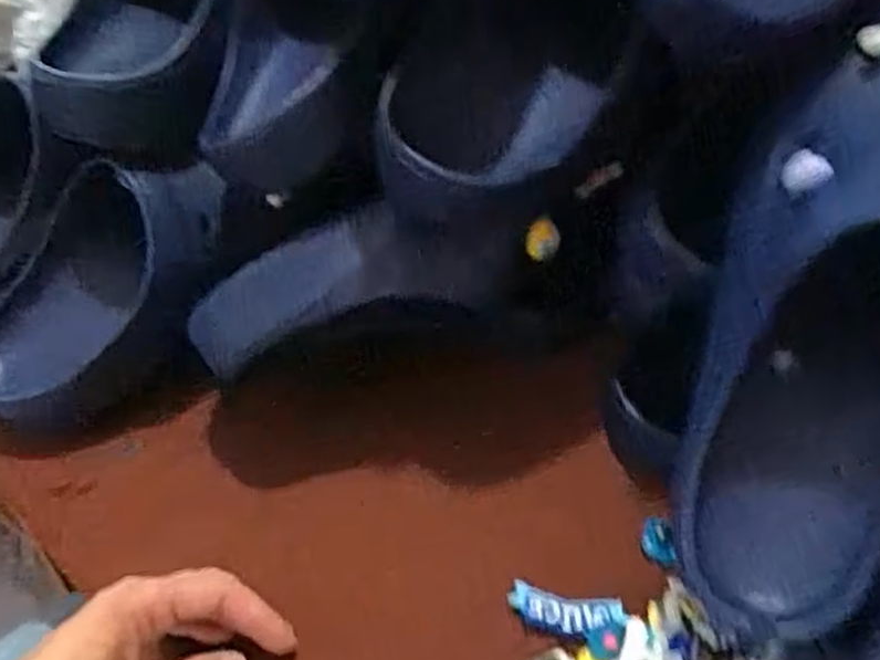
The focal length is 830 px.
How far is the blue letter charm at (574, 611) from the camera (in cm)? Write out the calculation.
Edge pixels: (507, 600), (625, 623)
Real size ≈ 6.4 cm
Size in pixels = √((625 - 507)² + (623 - 600)²) = 120 px
Distance from the camera = focal length · real size / size in pixels = 830 · 6.4 / 120 = 44.3 cm
